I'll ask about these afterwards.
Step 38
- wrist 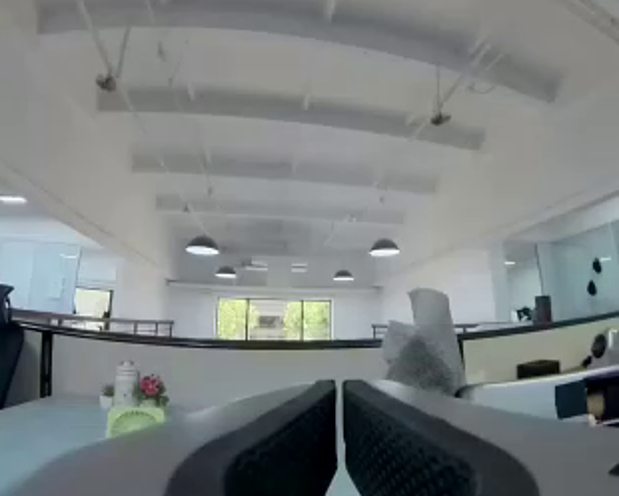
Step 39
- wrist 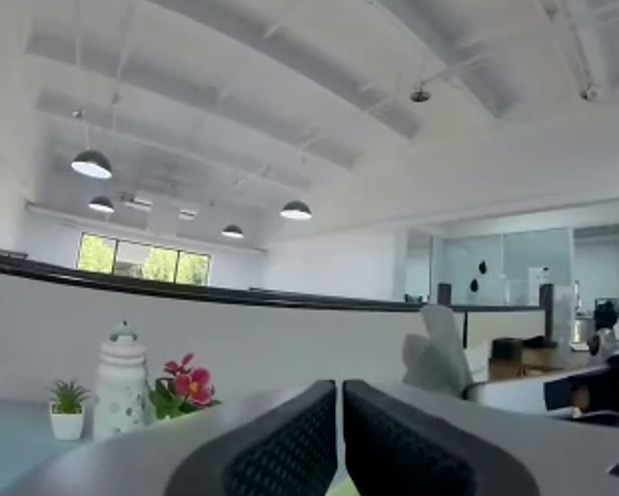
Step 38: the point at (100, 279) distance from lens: 5.01 metres
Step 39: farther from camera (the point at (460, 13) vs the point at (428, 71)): The point at (428, 71)
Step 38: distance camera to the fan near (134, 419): 0.61 metres
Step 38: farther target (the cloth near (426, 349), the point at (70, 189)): The point at (70, 189)
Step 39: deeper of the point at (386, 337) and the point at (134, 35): The point at (134, 35)
